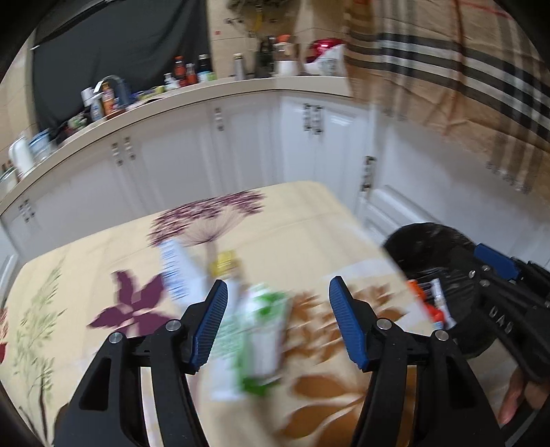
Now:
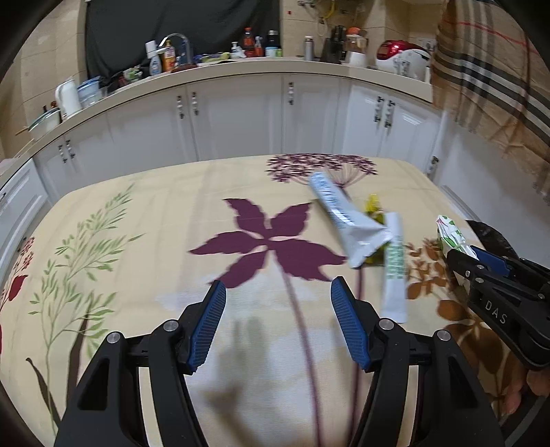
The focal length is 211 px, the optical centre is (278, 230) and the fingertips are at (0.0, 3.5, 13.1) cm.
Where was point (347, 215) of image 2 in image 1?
[184, 288]
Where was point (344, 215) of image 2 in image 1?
[181, 289]
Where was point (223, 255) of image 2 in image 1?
[108, 328]
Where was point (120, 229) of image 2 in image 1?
[54, 304]
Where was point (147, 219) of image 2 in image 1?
[68, 295]
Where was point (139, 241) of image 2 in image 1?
[63, 316]
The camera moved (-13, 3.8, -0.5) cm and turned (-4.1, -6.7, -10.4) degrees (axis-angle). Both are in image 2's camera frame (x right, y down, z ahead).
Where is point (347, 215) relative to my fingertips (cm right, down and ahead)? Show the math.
Match in image 1: (184, 288)
Lens distortion: too large to triangulate
Estimated depth ≈ 17.8 cm
Right of the camera ≈ 6.0 cm
Down from the camera ≈ -1.3 cm
From the fingertips = (right, down, depth) - fingertips = (6.0, -1.3, 17.8) - (0.0, 3.5, 13.1) = (6.0, -4.8, 4.7) cm
Between the fingers? no
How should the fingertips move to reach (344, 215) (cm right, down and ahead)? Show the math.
Match in image 1: (181, 289)
Lens distortion: too large to triangulate
Estimated depth ≈ 17.8 cm
Right of the camera ≈ 5.8 cm
Down from the camera ≈ -1.3 cm
From the fingertips = (right, down, depth) - fingertips = (5.8, -1.3, 17.8) - (0.0, 3.5, 13.1) = (5.8, -4.8, 4.7) cm
Between the fingers? no
